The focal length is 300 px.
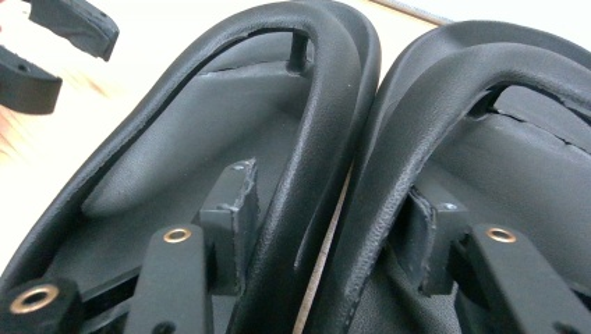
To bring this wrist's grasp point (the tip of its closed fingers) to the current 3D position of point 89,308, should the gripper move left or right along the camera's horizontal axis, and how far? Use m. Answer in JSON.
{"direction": "left", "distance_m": 0.052}

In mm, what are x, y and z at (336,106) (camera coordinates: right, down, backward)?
(14, -21, -102)

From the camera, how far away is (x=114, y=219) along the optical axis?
147mm

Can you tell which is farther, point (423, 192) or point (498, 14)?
point (498, 14)

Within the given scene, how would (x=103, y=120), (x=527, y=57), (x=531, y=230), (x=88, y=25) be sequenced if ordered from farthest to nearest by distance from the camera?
(x=103, y=120) > (x=88, y=25) > (x=531, y=230) > (x=527, y=57)

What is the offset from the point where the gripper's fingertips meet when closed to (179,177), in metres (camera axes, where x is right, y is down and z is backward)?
(-0.070, -0.003, -0.049)

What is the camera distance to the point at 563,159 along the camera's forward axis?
0.530ft

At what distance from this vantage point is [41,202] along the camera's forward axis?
15.7 cm

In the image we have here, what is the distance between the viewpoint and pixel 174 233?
0.236 feet

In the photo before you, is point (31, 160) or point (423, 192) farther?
point (31, 160)

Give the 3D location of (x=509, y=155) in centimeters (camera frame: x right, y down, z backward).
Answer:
(11.8, -0.7, -16.5)

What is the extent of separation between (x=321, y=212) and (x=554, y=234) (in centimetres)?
11.8

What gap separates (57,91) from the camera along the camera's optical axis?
0.413ft

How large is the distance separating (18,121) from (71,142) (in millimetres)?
49

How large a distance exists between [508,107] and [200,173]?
17.8cm

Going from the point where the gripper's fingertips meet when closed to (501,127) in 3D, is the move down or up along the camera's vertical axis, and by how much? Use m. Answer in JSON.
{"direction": "up", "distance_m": 0.031}

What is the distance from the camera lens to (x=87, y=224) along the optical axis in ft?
0.47

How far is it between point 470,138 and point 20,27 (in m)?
0.35

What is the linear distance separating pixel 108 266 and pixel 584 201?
222 mm

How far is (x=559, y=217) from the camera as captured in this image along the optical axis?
0.464ft

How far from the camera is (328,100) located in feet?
0.33

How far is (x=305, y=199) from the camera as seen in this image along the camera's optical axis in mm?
90

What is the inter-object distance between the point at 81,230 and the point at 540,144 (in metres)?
0.24

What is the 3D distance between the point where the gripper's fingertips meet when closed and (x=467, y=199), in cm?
8.4

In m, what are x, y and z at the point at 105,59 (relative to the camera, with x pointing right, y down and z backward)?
(-0.108, -0.062, -0.172)

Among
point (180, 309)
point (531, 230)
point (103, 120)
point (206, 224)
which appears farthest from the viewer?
point (103, 120)

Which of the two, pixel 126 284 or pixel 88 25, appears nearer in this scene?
pixel 126 284
